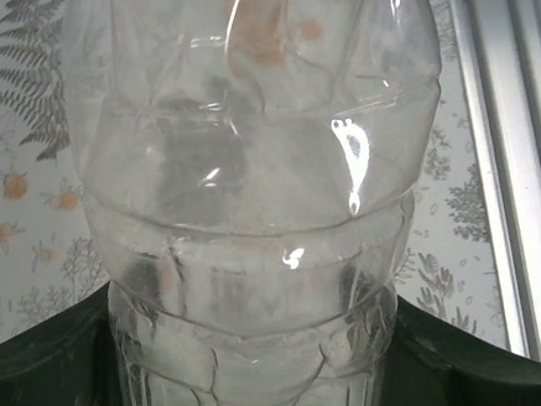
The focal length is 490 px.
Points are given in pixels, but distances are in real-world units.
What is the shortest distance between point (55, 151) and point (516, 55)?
1.124ft

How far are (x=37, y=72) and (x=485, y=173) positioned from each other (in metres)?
0.338

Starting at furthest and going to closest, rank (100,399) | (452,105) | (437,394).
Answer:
1. (452,105)
2. (100,399)
3. (437,394)

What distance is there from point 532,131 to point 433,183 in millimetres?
79

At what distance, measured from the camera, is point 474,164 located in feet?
1.118

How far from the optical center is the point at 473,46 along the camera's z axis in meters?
0.358

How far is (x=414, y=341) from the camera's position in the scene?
8.8cm

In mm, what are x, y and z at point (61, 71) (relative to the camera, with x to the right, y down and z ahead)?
(-160, -101, 365)

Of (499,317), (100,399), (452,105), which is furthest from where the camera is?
(452,105)

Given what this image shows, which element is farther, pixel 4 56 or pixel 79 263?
pixel 4 56

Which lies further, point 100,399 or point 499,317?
point 499,317

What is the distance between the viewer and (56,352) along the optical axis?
0.262ft

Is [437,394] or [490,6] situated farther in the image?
[490,6]

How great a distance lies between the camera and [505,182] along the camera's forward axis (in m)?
0.338

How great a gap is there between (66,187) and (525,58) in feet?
1.126

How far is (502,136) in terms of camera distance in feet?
1.129

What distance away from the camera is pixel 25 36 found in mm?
372

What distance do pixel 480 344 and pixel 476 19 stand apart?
1.111ft

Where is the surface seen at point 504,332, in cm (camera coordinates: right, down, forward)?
(15.2, 8.4, 31.9)

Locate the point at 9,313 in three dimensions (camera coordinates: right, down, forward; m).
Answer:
(-0.185, 0.078, 0.331)

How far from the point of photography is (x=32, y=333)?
0.088 meters

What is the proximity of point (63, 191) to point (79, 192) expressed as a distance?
12 millimetres

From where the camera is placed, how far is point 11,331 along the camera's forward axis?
32.9 cm
